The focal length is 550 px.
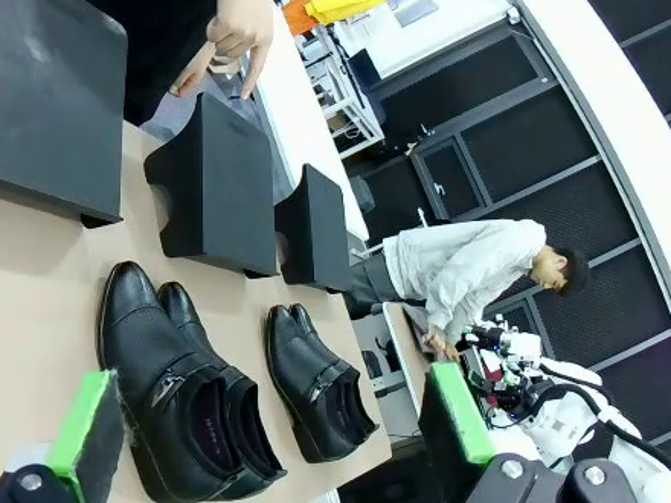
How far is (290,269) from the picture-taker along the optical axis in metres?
1.075

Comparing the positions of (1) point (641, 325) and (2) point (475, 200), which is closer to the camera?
(1) point (641, 325)

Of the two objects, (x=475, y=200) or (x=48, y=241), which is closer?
(x=48, y=241)

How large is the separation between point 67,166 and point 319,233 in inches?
25.94

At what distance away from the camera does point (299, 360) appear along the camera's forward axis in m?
0.869

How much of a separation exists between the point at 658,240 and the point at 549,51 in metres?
1.906

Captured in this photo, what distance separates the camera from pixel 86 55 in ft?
1.745

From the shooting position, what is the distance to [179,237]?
718 millimetres

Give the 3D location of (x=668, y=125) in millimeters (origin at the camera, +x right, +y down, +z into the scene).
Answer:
(2700, -961, 3810)

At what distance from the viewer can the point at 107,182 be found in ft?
1.791

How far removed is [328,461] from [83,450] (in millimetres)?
792

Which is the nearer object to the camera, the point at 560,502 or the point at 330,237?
the point at 560,502

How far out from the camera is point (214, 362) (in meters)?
0.585

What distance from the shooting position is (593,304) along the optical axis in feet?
13.811

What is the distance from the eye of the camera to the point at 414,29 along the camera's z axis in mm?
5235

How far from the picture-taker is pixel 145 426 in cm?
50.4

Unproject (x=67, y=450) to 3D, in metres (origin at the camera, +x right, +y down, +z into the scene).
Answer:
(-0.056, 0.043, 0.102)

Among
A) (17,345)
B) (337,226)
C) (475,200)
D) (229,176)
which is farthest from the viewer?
(475,200)

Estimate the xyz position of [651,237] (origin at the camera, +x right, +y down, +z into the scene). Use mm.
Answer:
(2465, -87, 3818)

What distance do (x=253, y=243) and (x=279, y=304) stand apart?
202 mm

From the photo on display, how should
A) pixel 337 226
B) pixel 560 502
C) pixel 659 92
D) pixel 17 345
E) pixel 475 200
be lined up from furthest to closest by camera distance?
pixel 475 200, pixel 659 92, pixel 337 226, pixel 17 345, pixel 560 502

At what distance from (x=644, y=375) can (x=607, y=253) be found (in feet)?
3.422

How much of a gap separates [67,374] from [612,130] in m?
4.408
